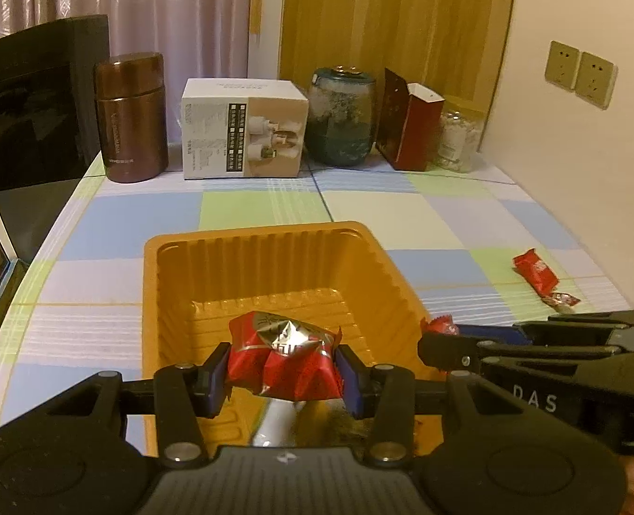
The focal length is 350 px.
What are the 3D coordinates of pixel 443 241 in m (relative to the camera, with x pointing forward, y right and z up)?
(0.458, 0.172, 0.022)

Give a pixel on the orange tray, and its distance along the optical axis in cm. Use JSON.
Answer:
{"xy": [154, 297], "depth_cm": 23.5}

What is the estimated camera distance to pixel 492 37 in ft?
1.95

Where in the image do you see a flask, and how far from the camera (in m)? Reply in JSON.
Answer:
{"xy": [134, 116], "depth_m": 0.430}

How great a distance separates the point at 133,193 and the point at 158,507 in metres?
0.50

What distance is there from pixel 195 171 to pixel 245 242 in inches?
9.75

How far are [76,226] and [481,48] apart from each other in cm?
83.2

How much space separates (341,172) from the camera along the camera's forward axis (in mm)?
578

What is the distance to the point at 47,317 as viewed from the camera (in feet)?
0.88

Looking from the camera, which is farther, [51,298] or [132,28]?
[132,28]

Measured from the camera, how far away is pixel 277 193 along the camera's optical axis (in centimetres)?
50.4

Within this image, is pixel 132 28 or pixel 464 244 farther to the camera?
pixel 132 28

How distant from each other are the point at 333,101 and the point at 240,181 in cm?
19.5

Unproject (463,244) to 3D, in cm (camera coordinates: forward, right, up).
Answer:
(45.9, 20.4, 1.8)

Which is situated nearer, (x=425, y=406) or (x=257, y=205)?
(x=425, y=406)

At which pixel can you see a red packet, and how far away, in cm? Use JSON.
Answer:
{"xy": [282, 359], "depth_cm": 12.9}

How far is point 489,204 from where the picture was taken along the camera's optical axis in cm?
57.1

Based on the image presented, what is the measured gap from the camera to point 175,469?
0.173 feet

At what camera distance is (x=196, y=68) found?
1191mm

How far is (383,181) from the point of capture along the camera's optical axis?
22.59 inches
